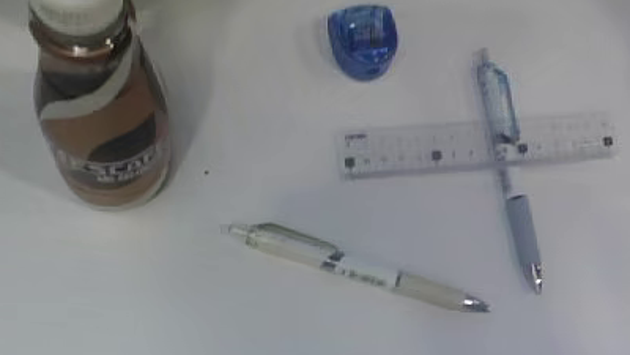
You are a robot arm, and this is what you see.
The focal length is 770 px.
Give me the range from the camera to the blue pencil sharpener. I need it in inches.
Around 17.3 inches.

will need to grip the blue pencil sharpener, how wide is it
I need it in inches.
Around 1.5 inches.

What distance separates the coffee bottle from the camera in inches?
Around 11.9 inches.

